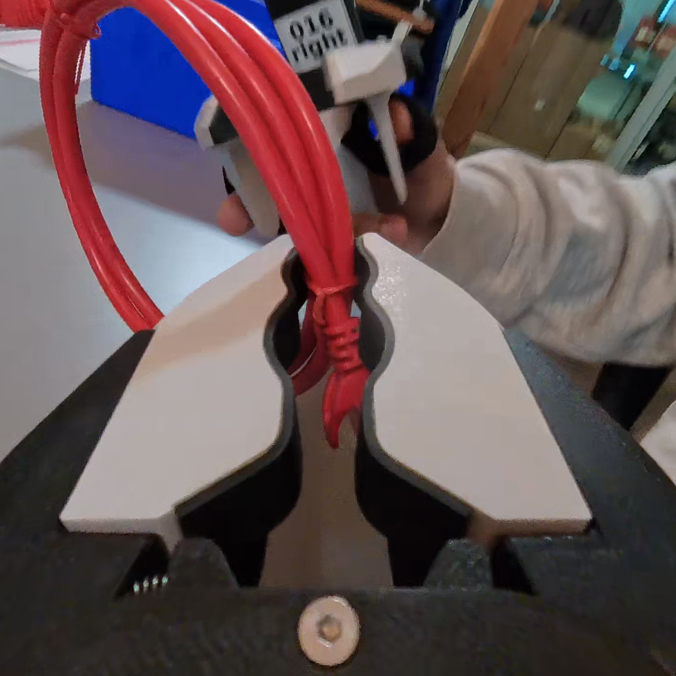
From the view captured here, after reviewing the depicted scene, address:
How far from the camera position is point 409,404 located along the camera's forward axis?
0.081m

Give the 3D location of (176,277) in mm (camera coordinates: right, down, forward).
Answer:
(-93, -38, 292)

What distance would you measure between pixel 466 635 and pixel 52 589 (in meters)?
0.044

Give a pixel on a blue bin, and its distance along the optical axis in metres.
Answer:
(135,70), 0.409 metres

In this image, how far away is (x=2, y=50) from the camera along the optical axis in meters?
0.446

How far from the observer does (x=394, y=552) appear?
210mm

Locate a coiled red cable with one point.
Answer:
(263, 96)

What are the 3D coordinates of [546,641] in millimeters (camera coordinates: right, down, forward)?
(20, 28, 53)

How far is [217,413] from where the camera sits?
80 millimetres

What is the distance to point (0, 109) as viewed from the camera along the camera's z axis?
0.367m

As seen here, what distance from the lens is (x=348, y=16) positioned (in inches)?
10.05

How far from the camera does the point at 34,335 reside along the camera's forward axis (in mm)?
229

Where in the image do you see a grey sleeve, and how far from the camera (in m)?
[655, 229], 0.347 m

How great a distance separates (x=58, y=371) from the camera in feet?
0.721
